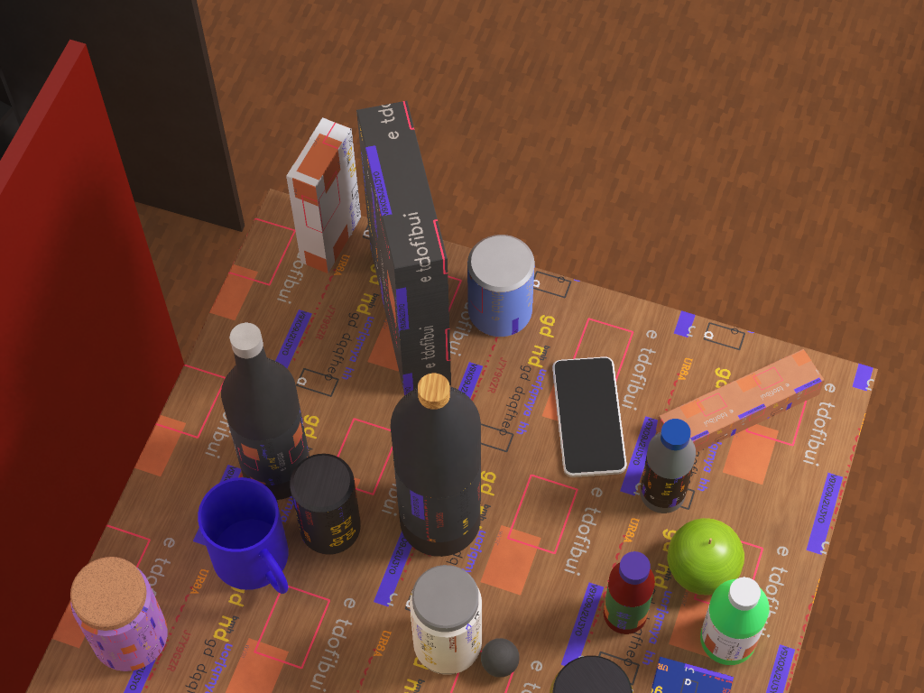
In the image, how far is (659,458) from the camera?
185.5cm

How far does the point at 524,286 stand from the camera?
1.975 metres

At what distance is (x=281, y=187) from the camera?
3.258 m

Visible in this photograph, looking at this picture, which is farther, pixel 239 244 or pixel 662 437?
pixel 239 244

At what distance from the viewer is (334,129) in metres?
1.977

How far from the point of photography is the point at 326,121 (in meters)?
1.983

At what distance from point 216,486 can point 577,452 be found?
1.319 ft

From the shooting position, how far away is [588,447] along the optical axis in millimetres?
1982

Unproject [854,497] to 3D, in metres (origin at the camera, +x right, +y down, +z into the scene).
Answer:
(0.644, 0.248, 2.955)

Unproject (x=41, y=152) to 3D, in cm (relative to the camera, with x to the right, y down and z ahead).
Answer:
(-47.1, -21.8, 201.8)

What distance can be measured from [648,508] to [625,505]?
0.025 metres

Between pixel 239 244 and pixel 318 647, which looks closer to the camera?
pixel 318 647

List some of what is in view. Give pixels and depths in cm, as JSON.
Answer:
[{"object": "can", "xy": [500, 285], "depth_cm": 196.4}, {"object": "box", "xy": [405, 243], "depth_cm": 179.5}]

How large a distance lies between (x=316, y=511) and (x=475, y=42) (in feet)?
5.764

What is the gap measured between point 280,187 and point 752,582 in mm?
1693

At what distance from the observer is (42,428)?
226.0 centimetres

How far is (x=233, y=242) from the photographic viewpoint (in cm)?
320.3

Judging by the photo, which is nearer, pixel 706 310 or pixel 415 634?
pixel 415 634
